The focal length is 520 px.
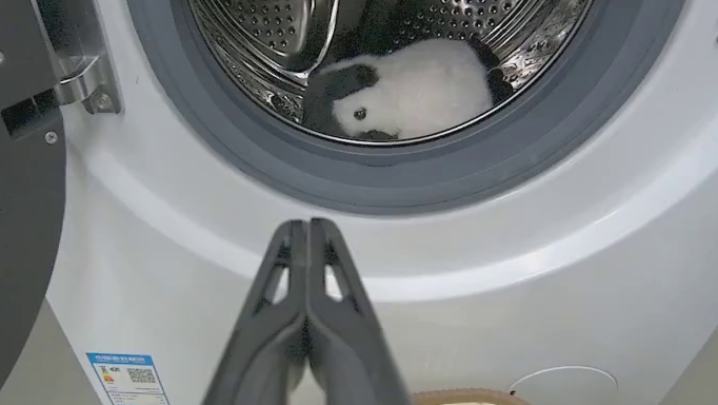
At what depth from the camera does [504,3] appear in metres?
0.657

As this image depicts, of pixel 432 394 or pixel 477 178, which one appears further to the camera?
pixel 432 394

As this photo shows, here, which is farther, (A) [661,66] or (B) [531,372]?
(B) [531,372]

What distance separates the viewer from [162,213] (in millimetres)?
403

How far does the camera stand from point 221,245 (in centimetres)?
42.8

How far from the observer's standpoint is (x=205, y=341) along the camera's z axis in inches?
19.19

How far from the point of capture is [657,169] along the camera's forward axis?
0.387 meters

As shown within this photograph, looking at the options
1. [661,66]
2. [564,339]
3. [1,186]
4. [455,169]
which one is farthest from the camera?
[564,339]

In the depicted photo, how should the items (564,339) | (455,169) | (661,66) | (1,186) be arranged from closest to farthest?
(1,186), (661,66), (455,169), (564,339)

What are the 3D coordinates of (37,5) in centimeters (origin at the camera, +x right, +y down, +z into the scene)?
(-19.9, -12.2, 29.9)

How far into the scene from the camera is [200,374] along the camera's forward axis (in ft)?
1.715

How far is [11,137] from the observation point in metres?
0.275

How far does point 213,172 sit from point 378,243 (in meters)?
0.148

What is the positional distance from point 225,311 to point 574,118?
1.072 feet

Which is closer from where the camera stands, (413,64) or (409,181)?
(409,181)

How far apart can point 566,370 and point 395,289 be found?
202 millimetres

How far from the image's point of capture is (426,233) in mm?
429

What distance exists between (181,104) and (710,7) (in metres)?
0.343

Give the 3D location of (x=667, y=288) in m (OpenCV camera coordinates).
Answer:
(0.254, 0.071, 0.440)

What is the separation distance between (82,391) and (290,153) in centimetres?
45.1

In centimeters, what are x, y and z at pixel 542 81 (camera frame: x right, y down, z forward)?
(14.2, -9.4, 41.1)

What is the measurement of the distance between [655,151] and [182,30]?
341 millimetres

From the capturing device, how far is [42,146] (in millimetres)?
295
